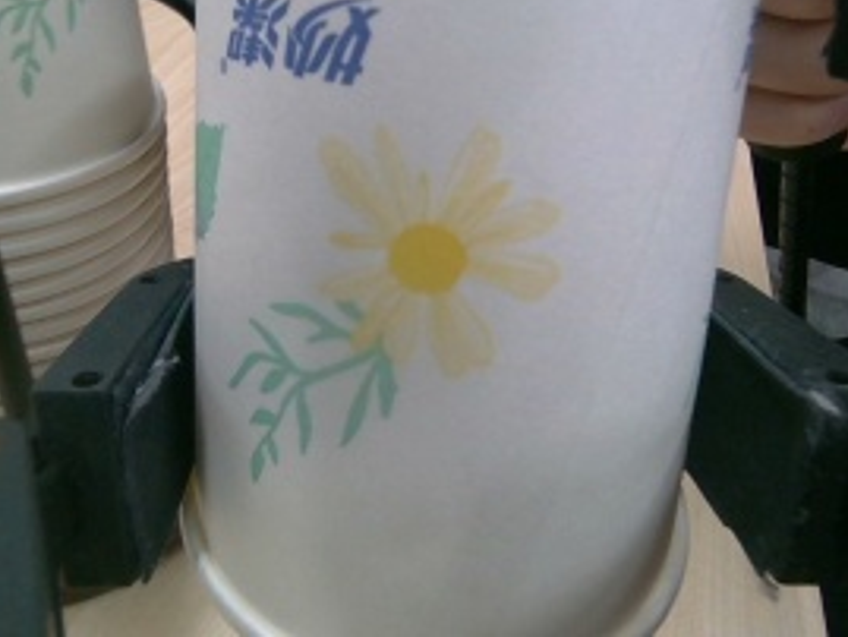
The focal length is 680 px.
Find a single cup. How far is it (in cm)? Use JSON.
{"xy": [452, 241], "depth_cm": 5.0}
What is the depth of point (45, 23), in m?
0.106
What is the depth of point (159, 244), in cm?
15.2
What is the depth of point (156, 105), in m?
0.141
